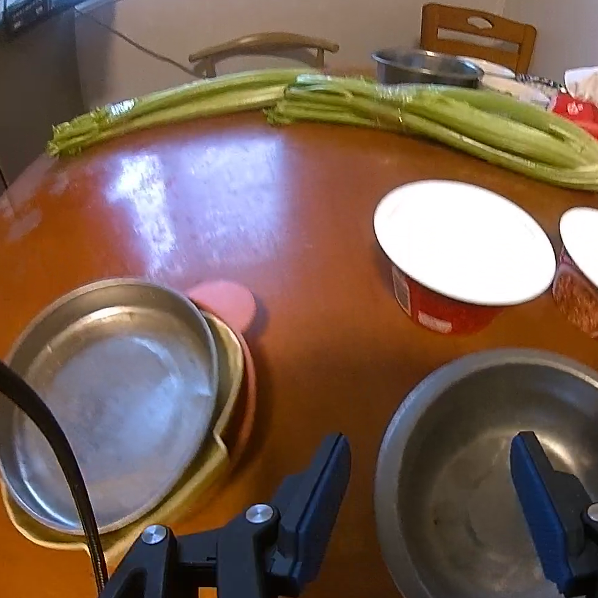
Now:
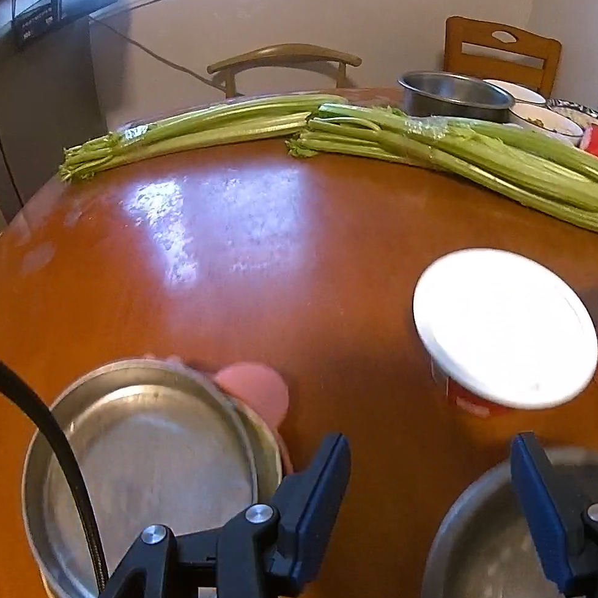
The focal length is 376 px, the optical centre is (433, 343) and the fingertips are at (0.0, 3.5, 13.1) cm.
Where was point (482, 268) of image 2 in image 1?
[442, 198]
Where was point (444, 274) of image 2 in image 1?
[406, 201]
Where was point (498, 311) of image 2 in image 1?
[457, 231]
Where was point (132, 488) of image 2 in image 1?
[99, 401]
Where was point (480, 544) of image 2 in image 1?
[443, 457]
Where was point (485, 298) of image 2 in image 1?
[444, 220]
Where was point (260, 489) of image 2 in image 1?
[218, 393]
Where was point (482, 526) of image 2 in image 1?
[443, 437]
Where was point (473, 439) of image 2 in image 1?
[437, 360]
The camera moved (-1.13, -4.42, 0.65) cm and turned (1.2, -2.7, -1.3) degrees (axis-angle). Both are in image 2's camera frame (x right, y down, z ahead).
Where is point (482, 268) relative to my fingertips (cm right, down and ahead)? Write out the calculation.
In image 1: (442, 198)
Lens distortion: too large to triangulate
Depth by eye ≈ 22.9 cm
Right of the camera = (x − centre x) × depth / focal length = (482 − 433) × 22.9 / 376 = 3.0 cm
Down from the camera = (y − centre y) × depth / focal length = (268 − 343) × 22.9 / 376 = -4.6 cm
Offset = (right, down, depth) − fingertips = (3.0, -4.6, 22.9) − (0.0, 3.5, 13.1) = (3.0, -8.1, 9.8) cm
Between the fingers? no
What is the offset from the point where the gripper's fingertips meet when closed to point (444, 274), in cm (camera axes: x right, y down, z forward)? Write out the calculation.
In image 1: (406, 201)
Lens distortion: too large to triangulate
Depth by eye ≈ 21.7 cm
Right of the camera = (x − centre x) × depth / focal length = (444 − 433) × 21.7 / 376 = 0.6 cm
Down from the camera = (y − centre y) × depth / focal length = (274 − 343) × 21.7 / 376 = -4.0 cm
Offset = (right, down, depth) − fingertips = (0.6, -4.0, 21.7) − (0.0, 3.5, 13.1) = (0.6, -7.5, 8.6) cm
Between the fingers? no
